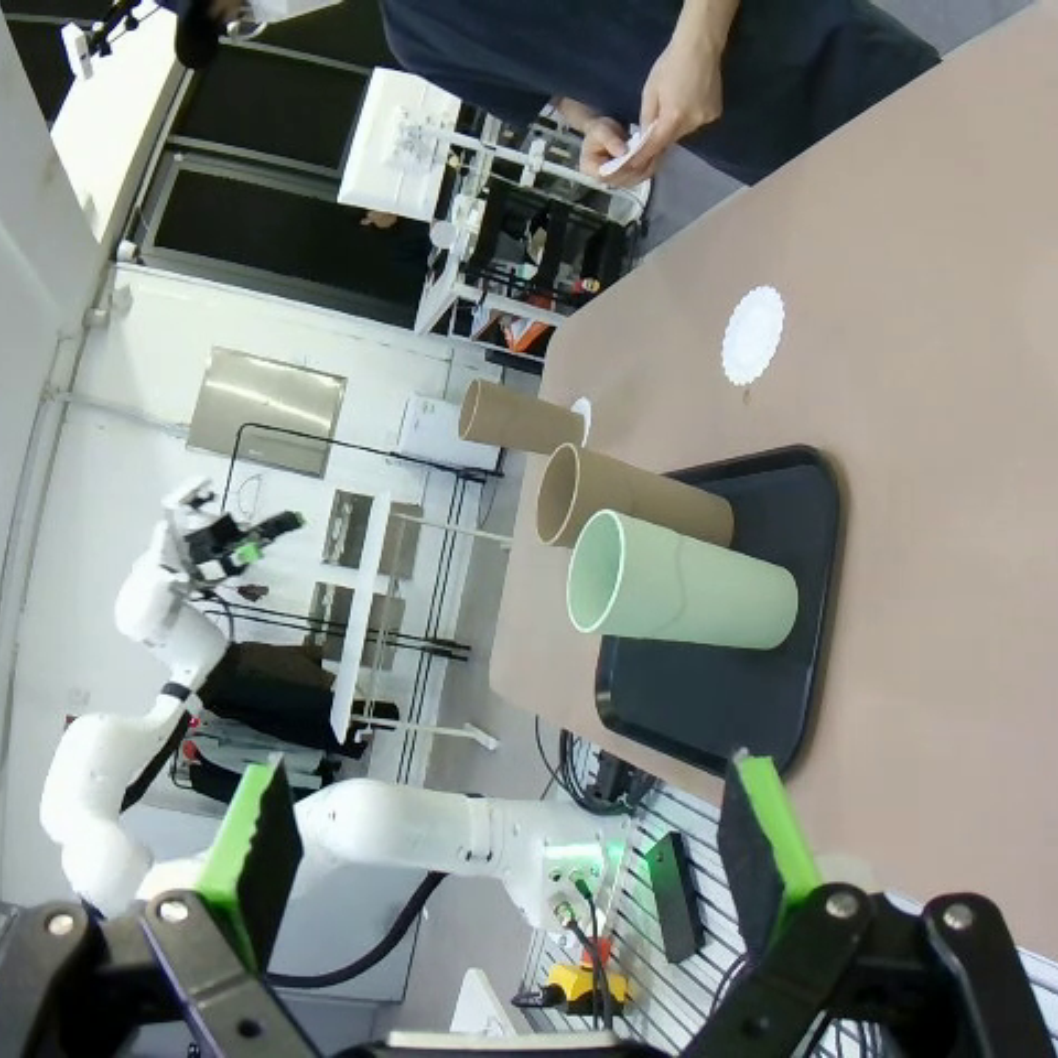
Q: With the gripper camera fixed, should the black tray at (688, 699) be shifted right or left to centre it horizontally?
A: Left
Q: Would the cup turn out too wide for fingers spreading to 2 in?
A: Yes
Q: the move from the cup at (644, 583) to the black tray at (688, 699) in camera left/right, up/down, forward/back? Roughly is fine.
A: Right 3 in; down 4 in; forward 7 in
